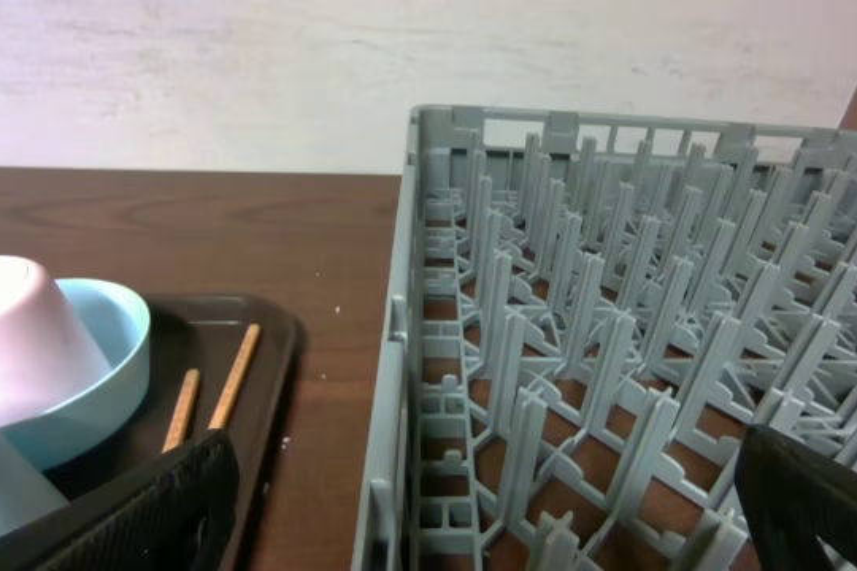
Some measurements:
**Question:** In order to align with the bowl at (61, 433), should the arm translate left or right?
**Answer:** left

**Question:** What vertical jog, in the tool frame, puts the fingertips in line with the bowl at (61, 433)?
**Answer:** 0.097 m down

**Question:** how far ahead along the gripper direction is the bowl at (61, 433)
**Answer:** 0.119 m

